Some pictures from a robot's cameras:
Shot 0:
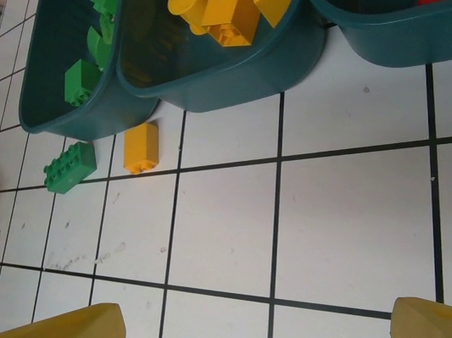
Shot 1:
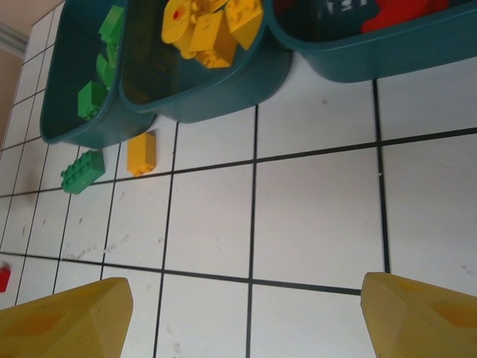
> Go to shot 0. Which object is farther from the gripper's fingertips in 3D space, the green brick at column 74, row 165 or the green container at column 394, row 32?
The green brick
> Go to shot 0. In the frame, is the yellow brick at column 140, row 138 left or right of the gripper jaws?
Left
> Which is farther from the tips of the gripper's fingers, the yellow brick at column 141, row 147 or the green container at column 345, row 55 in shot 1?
The yellow brick
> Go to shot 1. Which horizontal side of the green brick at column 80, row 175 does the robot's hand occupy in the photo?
Right
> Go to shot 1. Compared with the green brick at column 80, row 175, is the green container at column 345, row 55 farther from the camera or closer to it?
Closer
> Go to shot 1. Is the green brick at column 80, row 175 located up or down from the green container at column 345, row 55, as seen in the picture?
Down
